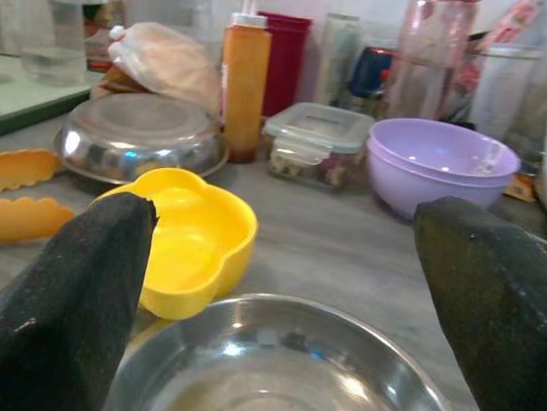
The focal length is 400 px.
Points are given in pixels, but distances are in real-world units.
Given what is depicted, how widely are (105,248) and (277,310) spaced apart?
0.182 m

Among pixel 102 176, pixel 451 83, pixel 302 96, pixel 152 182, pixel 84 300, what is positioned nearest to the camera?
pixel 84 300

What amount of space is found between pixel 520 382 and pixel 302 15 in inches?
28.52

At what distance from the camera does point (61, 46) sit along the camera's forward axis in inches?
23.46

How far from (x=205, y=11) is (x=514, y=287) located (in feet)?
2.654

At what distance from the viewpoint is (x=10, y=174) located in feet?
1.185

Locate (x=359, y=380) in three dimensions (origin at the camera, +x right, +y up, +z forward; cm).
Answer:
(4.7, -9.6, 22.1)

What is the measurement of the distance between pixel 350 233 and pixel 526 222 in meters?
0.218

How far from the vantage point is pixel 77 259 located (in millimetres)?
63

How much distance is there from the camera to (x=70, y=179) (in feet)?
1.316

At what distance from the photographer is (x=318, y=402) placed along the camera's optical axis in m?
0.214

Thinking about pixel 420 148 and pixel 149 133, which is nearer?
pixel 149 133

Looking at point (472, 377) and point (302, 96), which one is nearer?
point (472, 377)

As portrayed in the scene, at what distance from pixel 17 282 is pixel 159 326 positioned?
0.158 m

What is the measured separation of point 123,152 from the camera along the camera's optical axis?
36.8 centimetres

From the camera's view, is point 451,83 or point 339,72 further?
point 339,72

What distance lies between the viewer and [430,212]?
93 mm

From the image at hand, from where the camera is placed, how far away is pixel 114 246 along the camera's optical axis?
7.1cm

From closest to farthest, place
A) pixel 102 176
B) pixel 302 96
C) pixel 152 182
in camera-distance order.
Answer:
pixel 152 182 → pixel 102 176 → pixel 302 96

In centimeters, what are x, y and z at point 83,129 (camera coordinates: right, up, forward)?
(-18.3, 7.3, 38.2)

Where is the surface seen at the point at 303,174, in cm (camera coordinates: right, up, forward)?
(3.4, 3.6, 45.6)

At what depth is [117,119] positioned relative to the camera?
0.402m

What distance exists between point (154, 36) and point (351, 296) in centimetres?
40.6
